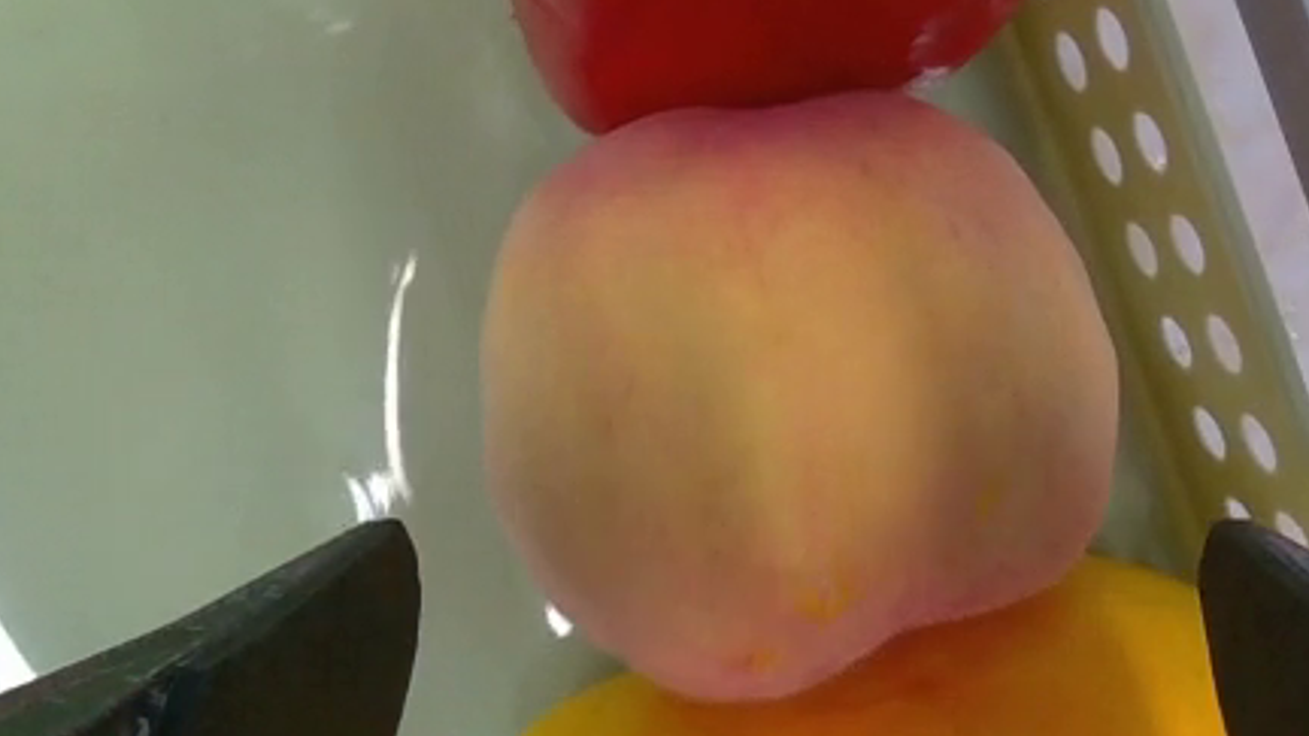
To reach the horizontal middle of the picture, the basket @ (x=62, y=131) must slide right.
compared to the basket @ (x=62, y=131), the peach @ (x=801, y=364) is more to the right in this shot.
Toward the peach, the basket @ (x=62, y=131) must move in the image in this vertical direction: down.
